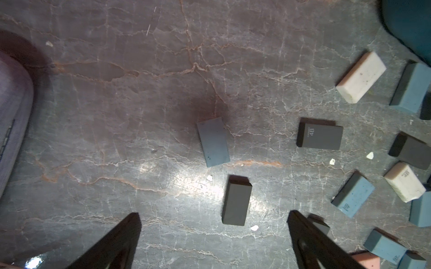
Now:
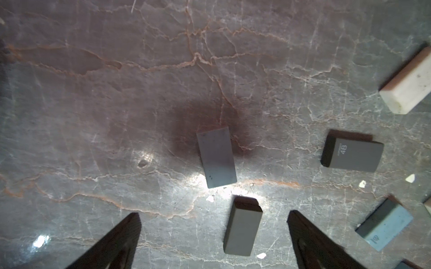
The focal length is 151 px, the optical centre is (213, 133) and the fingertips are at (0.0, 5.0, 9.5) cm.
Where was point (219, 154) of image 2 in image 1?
[215, 139]
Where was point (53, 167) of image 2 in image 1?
[82, 155]
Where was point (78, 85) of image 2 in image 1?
[105, 89]
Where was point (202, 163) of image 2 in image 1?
[202, 148]
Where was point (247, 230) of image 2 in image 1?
[240, 203]
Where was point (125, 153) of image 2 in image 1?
[140, 142]
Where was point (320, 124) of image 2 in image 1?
[293, 114]
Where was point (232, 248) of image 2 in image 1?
[229, 219]
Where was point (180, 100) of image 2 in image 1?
[183, 99]
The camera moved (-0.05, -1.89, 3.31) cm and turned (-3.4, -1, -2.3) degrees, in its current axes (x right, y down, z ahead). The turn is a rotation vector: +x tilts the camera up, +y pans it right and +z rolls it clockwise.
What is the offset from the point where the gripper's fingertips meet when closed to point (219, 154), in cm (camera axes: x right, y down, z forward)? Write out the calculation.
In image 1: (215, 139)
Lens distortion: small
Corrected for the turn = (215, 139) rotated by (3.4, 1, 2.3) degrees = (218, 130)
Shift in y = 130 - 154 = -24 px
Pixels from centre = 130 - 133 = -3 px
Depth = (focal length · move down - pixels from centre · move ahead) / shift = (151 · (-1.89) - (-3) · 3.31) / (-24) = (-285.39 - (-9.93)) / (-24) = -275.46 / (-24) = 11.5 cm
Right of the camera = (x - centre x) · depth / focal length = (219 - 213) · 11.5 / 151 = 0.5 cm
Down from the camera = (y - centre y) · depth / focal length = (154 - 133) · 11.5 / 151 = 1.6 cm
From the fingertips = (right, down, depth) - fingertips = (0.5, 1.6, 11.5) - (0.0, 5.0, 9.5) = (0.5, -3.4, 2.0) cm
Between the fingers? no
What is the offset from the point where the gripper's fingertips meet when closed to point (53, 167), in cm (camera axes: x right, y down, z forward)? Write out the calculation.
In image 1: (82, 155)
Lens distortion: small
Corrected for the turn = (82, 155) rotated by (3.4, 1, 2.3) degrees = (87, 141)
Shift in x = 87 - 53 = 34 px
Pixels from centre = 87 - 213 = -126 px
Depth = (focal length · move right - pixels from centre · move ahead) / shift = (151 · (-0.05) - (-126) · 3.31) / 34 = (-7.55 - (-417.06)) / 34 = 409.51 / 34 = 12.0 cm
Right of the camera ≈ -12.8 cm
Down from the camera ≈ 2.5 cm
From the fingertips = (right, down, depth) - fingertips = (-12.8, 2.5, 12.0) - (0.0, 5.0, 9.5) = (-12.8, -2.5, 2.5) cm
Between the fingers? no
